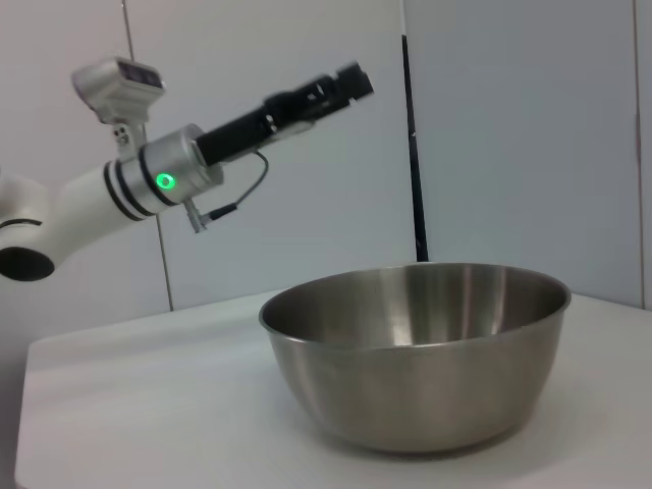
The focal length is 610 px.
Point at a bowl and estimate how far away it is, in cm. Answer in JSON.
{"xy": [422, 357], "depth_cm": 35.5}
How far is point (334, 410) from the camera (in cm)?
39.7
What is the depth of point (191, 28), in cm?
82.7
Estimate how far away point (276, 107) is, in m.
0.54
